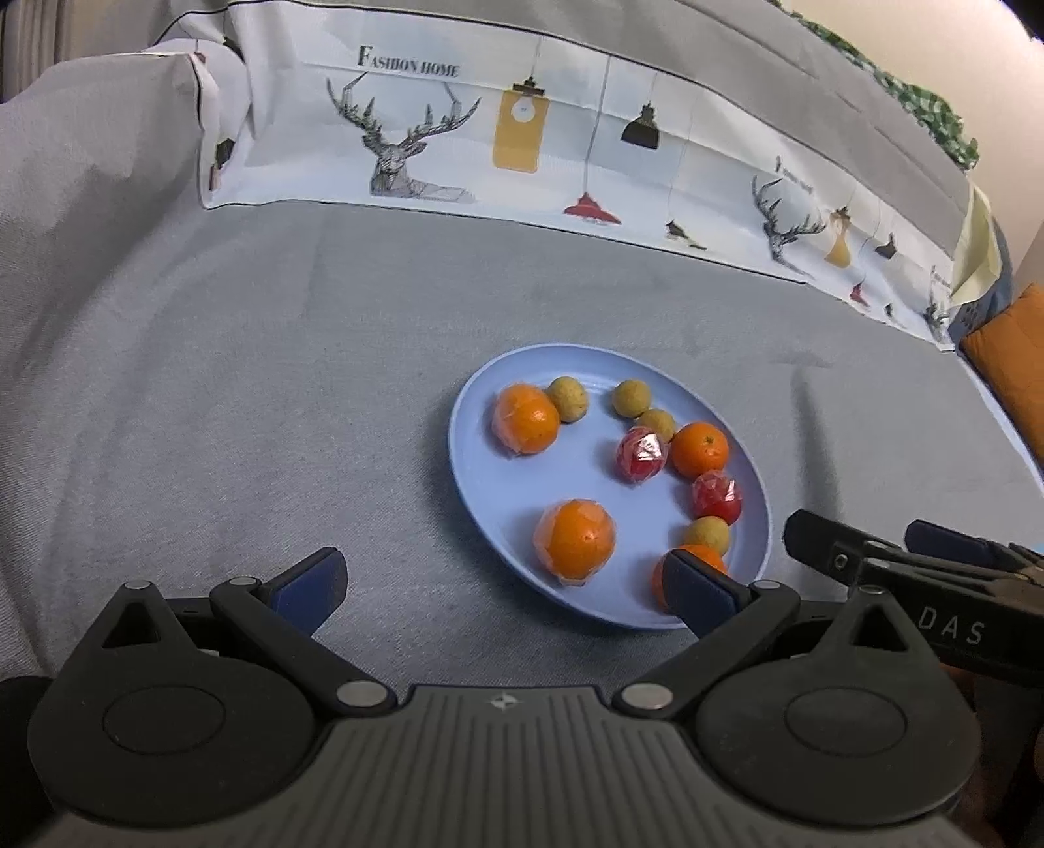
The orange near (527, 419) measures 3.6 cm across.
The actual distance between the blue plate near (506, 490) and the orange near (527, 419) is close to 4.0 cm.
